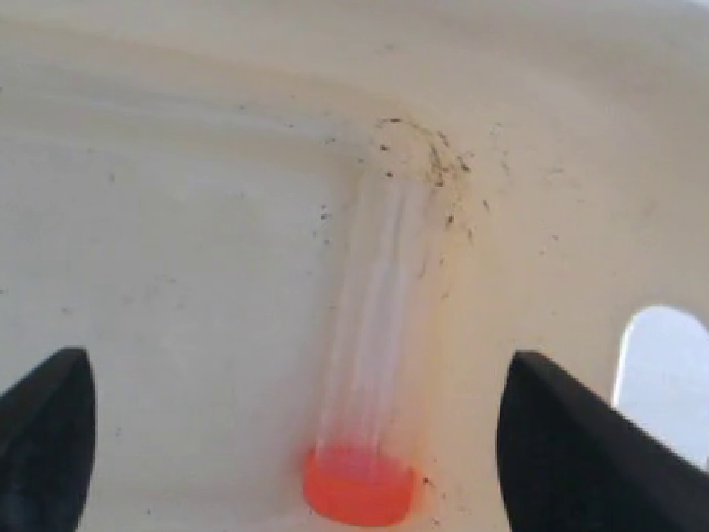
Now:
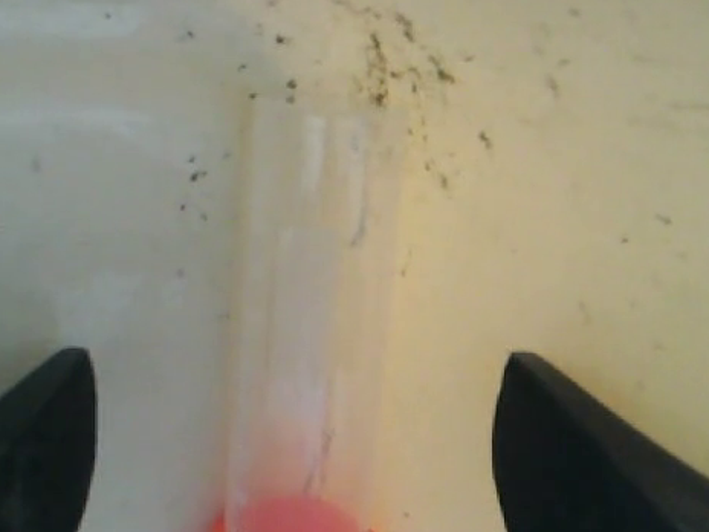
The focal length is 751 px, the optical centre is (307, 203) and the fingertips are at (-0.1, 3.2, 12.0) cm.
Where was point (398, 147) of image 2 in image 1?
[446, 214]
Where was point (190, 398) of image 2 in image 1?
[304, 351]
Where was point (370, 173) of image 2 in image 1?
[428, 229]
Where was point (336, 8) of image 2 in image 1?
[414, 130]
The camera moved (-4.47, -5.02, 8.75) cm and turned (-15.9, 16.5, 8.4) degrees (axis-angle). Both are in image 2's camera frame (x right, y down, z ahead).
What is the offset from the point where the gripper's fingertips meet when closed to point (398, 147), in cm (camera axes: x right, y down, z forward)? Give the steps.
Match in image 1: (446, 214)
Lens distortion: small
Corrected for the turn = (446, 214) rotated by (15.9, -16.5, -8.4) degrees = (213, -4)
Shift in x = 213 - 398 = -185 px
Pixels from centre = 213 - 307 = -94 px
Depth = (focal length · move right - pixels from centre · move ahead) / shift = (751 · (-4.47) - (-94) · 8.75) / (-185) = (-3356.97 - (-822.5)) / (-185) = -2534.47 / (-185) = 13.7 cm
Right of the camera = (x - centre x) · depth / focal length = (398 - 307) · 13.7 / 751 = 1.7 cm
Down from the camera = (y - centre y) · depth / focal length = (147 - 203) · 13.7 / 751 = -1.0 cm
From the fingertips = (right, down, depth) - fingertips = (1.7, -1.0, 13.7) - (-0.1, 3.2, 12.0) = (1.8, -4.2, 1.7) cm
Between the fingers? no
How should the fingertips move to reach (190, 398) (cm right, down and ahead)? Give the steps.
Match in image 1: (304, 351)
Lens distortion: small
Corrected for the turn = (304, 351) rotated by (15.9, -16.5, -8.4) degrees = (90, 157)
Shift in y = 157 - 398 = -241 px
Pixels from centre = 157 - 203 = -46 px
Depth = (focal length · move down - pixels from centre · move ahead) / shift = (751 · (-5.02) - (-46) · 8.75) / (-241) = (-3770.02 - (-402.5)) / (-241) = -3367.52 / (-241) = 14.0 cm
Right of the camera = (x - centre x) · depth / focal length = (190 - 307) · 14.0 / 751 = -2.2 cm
Down from the camera = (y - centre y) · depth / focal length = (398 - 203) · 14.0 / 751 = 3.6 cm
From the fingertips = (right, down, depth) - fingertips = (-2.2, 3.6, 14.0) - (-0.1, 3.2, 12.0) = (-2.1, 0.4, 2.0) cm
Between the fingers? no
